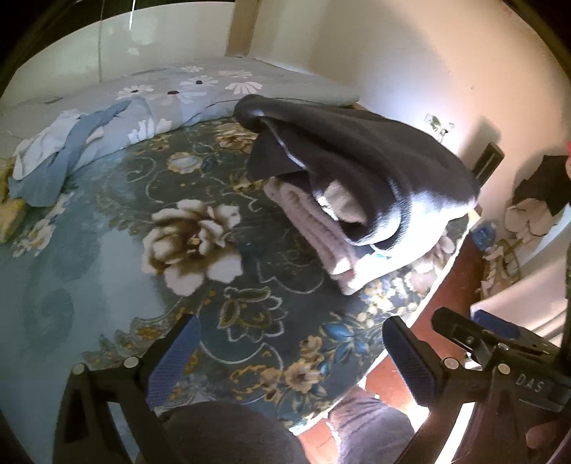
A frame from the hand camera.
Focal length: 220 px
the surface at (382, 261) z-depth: 23 centimeters.
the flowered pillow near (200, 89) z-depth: 50 centimeters.
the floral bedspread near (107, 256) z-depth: 24 centimeters.
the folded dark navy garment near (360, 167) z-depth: 13 centimeters.
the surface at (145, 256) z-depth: 25 centimeters.
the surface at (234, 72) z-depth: 74 centimeters.
